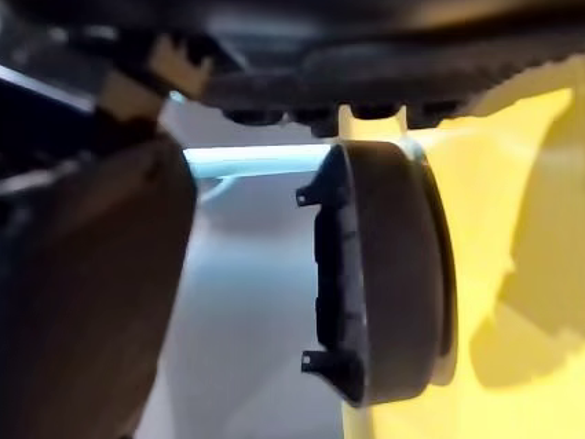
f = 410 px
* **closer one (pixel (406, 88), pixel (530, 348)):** pixel (406, 88)
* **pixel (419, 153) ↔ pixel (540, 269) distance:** 7.8 centimetres
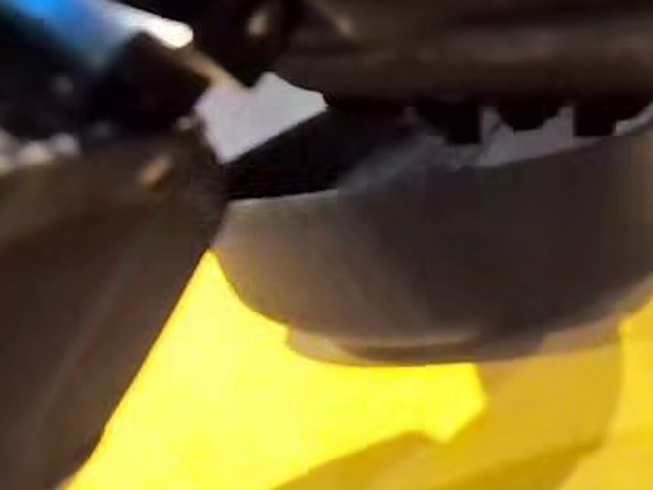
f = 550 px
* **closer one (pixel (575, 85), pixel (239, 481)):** pixel (575, 85)
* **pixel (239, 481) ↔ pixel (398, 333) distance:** 4.1 centimetres
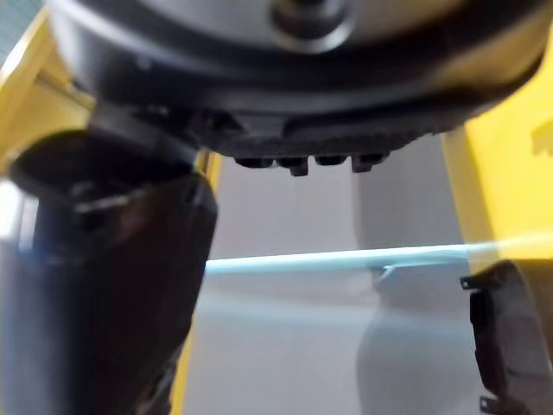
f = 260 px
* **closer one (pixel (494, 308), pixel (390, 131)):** pixel (390, 131)
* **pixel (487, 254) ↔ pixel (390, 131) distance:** 27.0 centimetres
